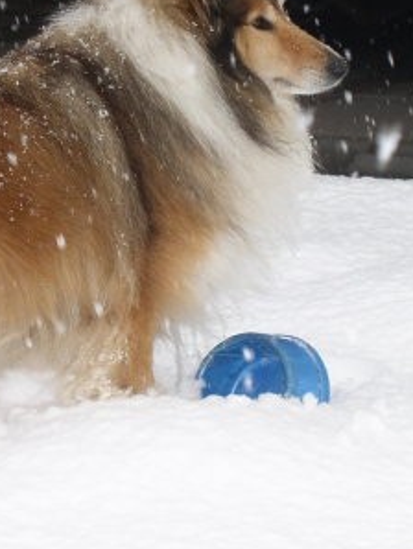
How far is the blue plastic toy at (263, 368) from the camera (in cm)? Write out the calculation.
Opposite edges: (196, 376), (330, 383)
Actual size ≈ 28.0 cm
Size in pixels = sqrt((330 - 196)^2 + (383 - 376)^2) = 134 px
Focal length ≈ 1780 px
Depth = focal length * actual size / size in pixels = 1780 * 28.0 / 134 = 371.9 cm
